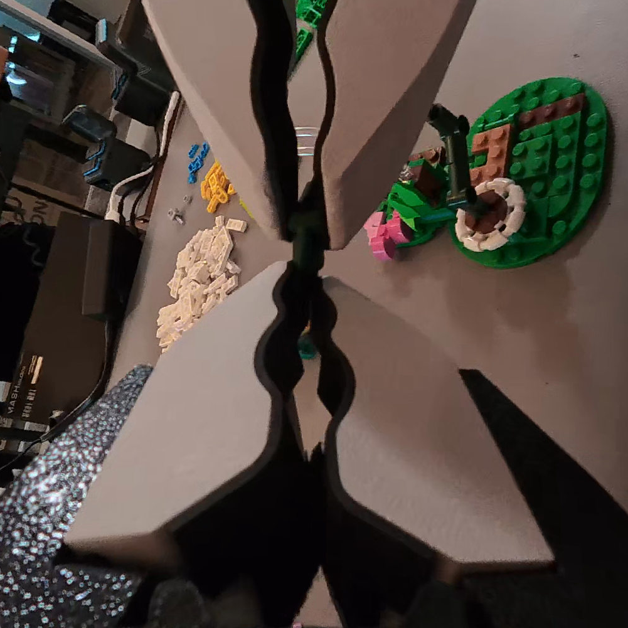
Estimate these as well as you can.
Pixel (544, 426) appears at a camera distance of eighteen centimetres.
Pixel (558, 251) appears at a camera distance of nineteen centimetres.
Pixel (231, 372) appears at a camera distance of nine centimetres.
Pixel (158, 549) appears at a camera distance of six centimetres.
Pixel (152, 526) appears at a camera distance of seven centimetres.
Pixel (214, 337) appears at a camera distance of ten centimetres.
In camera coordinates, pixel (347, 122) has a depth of ten centimetres.
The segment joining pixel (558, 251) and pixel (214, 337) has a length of fourteen centimetres.
